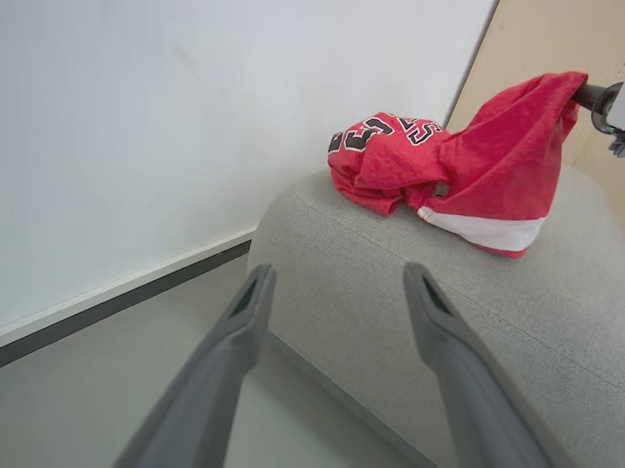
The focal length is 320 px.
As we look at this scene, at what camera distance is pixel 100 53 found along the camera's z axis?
396mm

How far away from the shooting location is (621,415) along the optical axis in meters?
0.260

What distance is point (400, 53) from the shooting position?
90.8 cm

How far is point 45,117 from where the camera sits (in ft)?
1.257

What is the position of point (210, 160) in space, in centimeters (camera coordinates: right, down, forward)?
(-18.7, -13.6, 60.1)

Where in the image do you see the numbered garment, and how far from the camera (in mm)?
[383,149], 373 mm

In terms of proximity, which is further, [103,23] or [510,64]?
[510,64]

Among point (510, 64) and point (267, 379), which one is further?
point (510, 64)

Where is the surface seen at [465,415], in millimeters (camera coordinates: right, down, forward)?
(32, 38, 61)

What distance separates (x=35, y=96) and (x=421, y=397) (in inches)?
22.16

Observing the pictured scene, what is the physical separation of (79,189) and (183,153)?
16.3 centimetres

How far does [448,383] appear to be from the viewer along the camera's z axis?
71 mm

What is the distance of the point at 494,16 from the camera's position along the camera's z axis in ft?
3.930

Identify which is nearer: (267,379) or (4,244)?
(4,244)

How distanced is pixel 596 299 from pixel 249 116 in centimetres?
61.0

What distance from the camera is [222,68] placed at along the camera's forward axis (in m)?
0.531

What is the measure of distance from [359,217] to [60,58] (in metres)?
0.391

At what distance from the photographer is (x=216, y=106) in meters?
0.557
